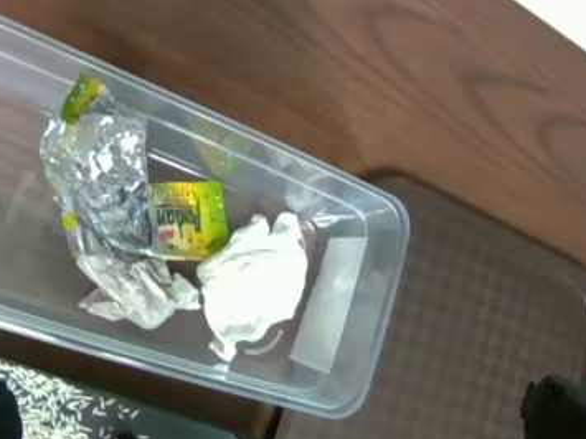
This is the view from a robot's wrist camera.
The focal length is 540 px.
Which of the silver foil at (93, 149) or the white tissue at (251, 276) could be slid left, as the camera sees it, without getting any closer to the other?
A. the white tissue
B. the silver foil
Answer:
B.
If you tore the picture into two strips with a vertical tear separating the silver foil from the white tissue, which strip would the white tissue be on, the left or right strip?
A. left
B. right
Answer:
B.
